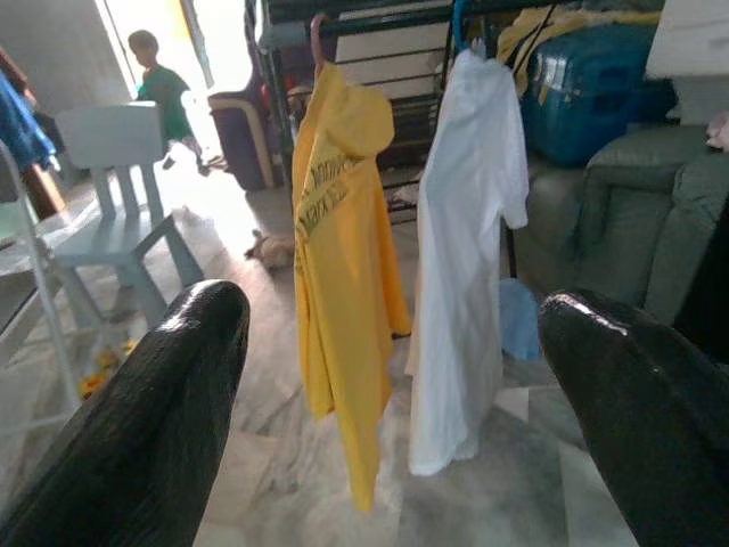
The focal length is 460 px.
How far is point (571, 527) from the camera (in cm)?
79.7
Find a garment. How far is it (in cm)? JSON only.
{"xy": [350, 301], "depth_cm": 58.8}
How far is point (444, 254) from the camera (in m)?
0.581
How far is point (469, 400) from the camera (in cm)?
76.0
